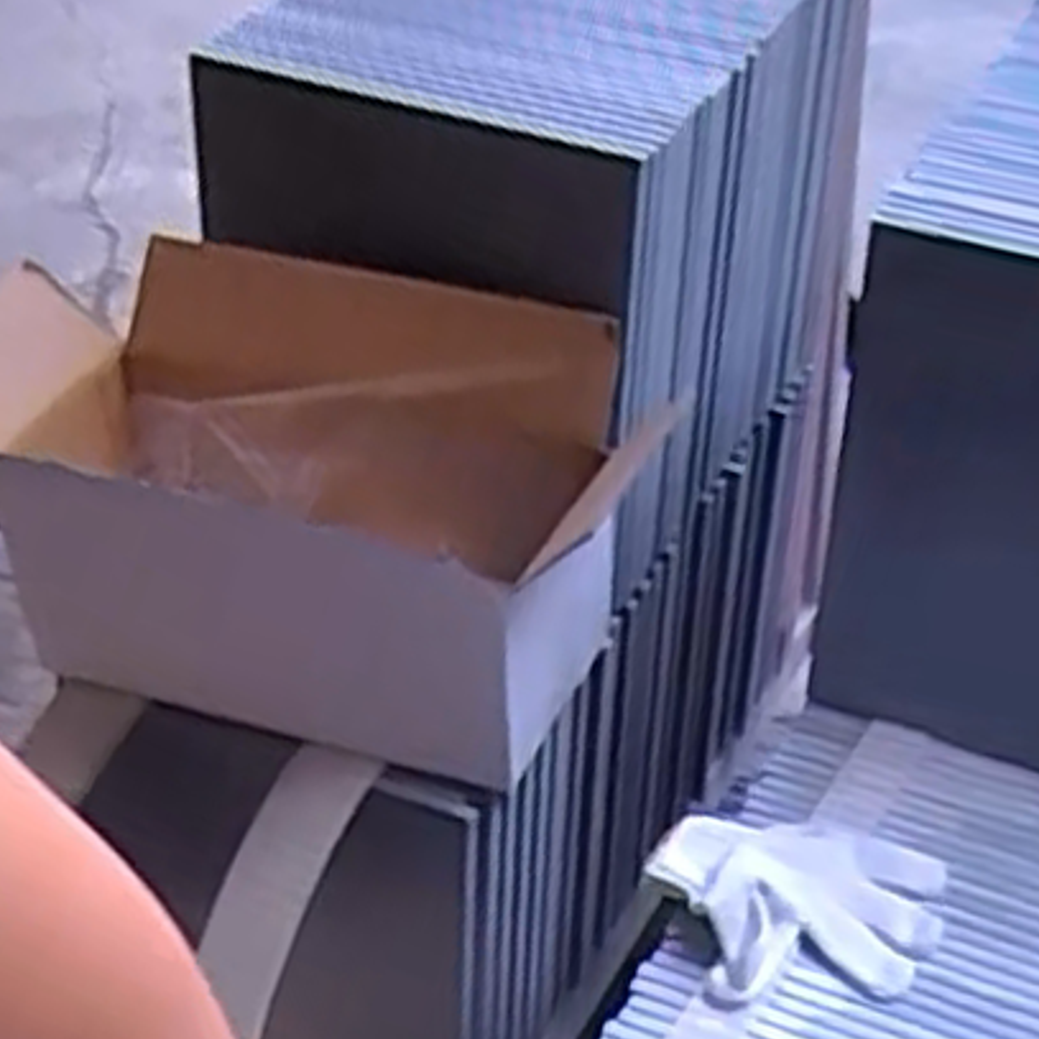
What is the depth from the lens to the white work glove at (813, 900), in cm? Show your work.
Edges: (645, 865), (945, 890)
Physical size across the view ≈ 16.3 cm
Apparent size = sqrt((945 - 645)^2 + (890 - 865)^2) = 301 px
Focal length ≈ 1740 px
Distance = focal length * physical size / apparent size = 1740 * 16.3 / 301 = 94.2 cm
